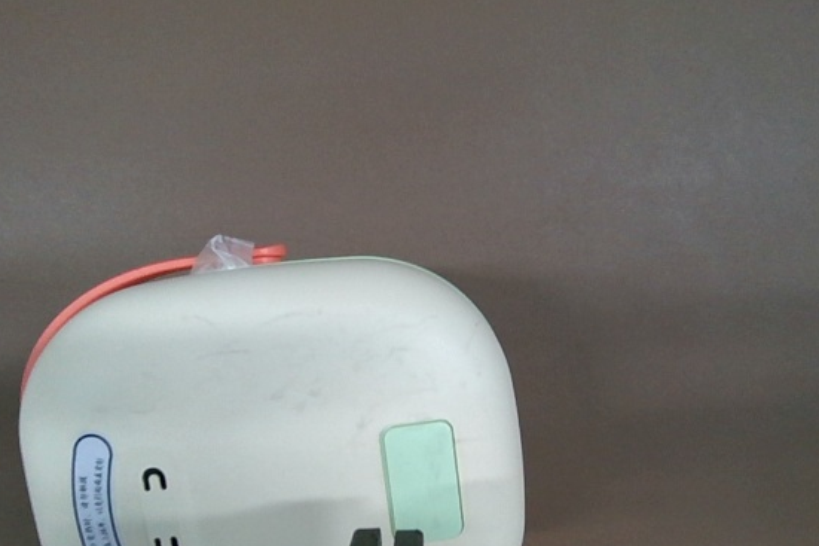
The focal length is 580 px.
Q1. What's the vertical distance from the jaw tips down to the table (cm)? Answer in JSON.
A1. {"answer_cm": 23.3}

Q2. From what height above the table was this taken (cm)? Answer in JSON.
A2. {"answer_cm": 37.9}

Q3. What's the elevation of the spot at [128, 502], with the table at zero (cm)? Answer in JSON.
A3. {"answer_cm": 18.7}

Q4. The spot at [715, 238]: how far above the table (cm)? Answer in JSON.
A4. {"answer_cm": 0.0}

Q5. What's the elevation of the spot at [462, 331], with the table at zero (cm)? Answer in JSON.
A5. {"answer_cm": 17.6}

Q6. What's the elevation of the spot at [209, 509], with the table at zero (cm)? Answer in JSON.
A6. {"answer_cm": 18.7}

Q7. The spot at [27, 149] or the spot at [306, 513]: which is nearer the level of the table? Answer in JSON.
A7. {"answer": "spot at [27, 149]"}

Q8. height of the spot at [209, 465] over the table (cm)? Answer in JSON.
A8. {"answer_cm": 18.7}

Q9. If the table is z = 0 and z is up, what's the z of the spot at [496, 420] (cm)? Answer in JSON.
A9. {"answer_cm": 17.9}

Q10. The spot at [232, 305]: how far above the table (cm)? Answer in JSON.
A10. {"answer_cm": 18.0}

